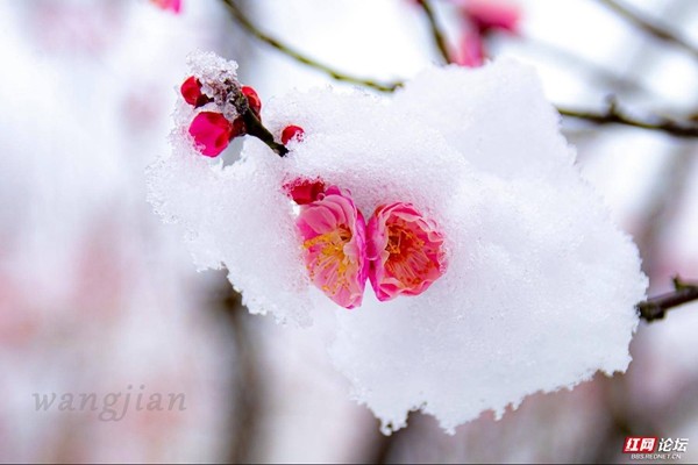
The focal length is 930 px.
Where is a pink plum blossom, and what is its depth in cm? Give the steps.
Position in the image: (335, 247)
Edge pixels: (325, 191), (347, 307)
Size in pixels = sqrt((347 - 325)^2 + (307 - 191)^2) = 118 px
True size: about 2.5 cm
Depth = focal length * true size / size in pixels = 930 * 2.5 / 118 = 19.7 cm
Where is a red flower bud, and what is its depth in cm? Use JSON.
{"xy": [212, 133], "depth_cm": 18.5}
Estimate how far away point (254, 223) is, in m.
0.20
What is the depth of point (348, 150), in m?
0.20
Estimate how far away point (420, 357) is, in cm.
22.9
